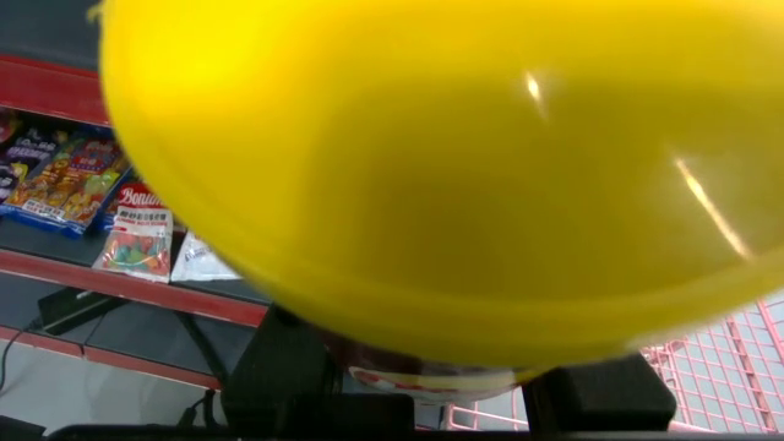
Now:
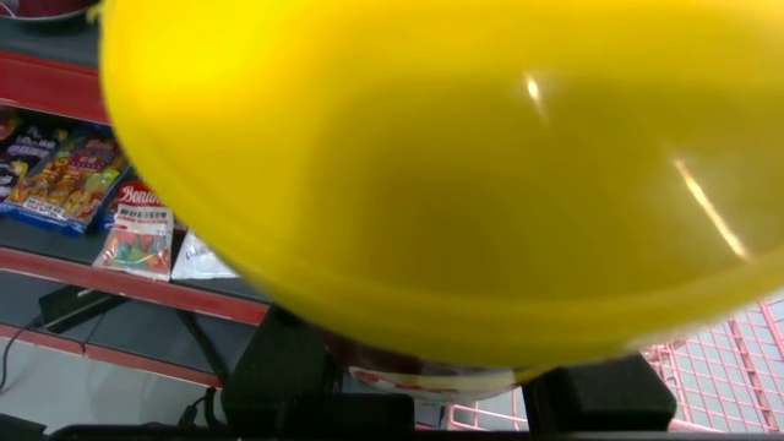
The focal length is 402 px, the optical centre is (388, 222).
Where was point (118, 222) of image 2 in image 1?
[117, 224]
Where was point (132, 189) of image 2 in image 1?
[132, 191]
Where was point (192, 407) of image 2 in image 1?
[192, 409]
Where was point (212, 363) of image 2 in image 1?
[211, 364]
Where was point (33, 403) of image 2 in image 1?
[32, 405]
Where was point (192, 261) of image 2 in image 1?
[192, 263]
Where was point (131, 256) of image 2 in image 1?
[131, 258]
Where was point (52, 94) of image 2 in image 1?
[51, 97]
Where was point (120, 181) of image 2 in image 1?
[120, 183]
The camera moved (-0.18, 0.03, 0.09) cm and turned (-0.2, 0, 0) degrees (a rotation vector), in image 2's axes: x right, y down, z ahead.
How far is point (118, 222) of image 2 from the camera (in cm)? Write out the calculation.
Match in image 1: (117, 224)
Lens distortion: small
Corrected for the turn = (117, 224) rotated by (0.2, 0, 0) degrees = (117, 223)
Shift in x = 117 - 118 = -1 px, too small to triangulate
Depth ≈ 66.5 cm
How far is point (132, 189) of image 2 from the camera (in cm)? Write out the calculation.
Match in image 1: (132, 191)
Lens distortion: small
Corrected for the turn = (132, 191) rotated by (0.2, 0, 0) degrees = (132, 190)
Shift in y = 190 - 189 = 1 px, too small to triangulate
Depth ≈ 69.0 cm
